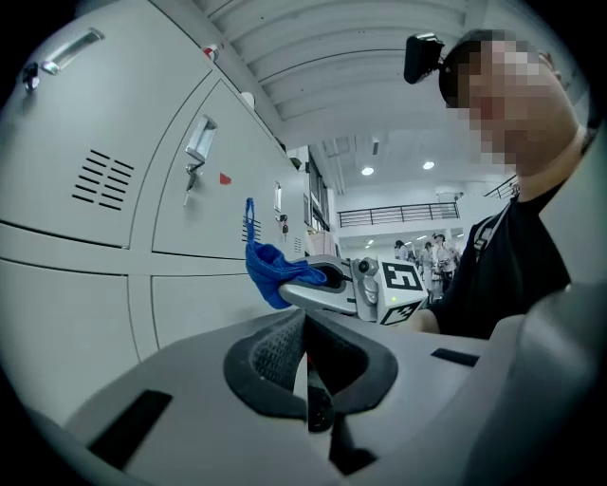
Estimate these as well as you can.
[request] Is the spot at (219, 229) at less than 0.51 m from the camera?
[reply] yes
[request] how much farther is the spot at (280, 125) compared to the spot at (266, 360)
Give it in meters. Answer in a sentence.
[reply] The spot at (280, 125) is more remote from the camera than the spot at (266, 360) by 1.234 m.
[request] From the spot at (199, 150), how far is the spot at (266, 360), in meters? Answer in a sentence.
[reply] The direct distance between the spot at (199, 150) and the spot at (266, 360) works out to 0.314 m.
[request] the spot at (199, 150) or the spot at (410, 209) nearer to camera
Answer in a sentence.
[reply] The spot at (199, 150) and the spot at (410, 209) differ in depth, and the closer of them is the spot at (199, 150).
